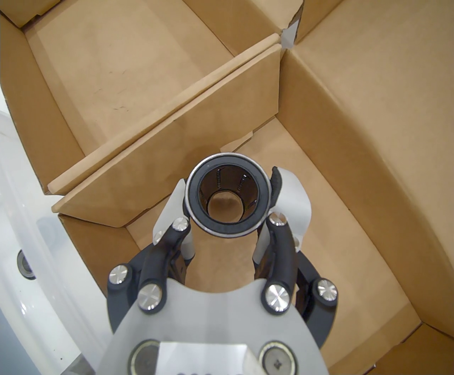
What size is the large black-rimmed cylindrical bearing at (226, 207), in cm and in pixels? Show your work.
True size ≈ 4.8 cm
Endpoints: (225, 237), (230, 152)
Apparent size = √((230 - 225)² + (237 - 152)²) = 85 px
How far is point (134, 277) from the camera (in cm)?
7.1
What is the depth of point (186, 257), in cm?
9.3
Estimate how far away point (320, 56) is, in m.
0.11
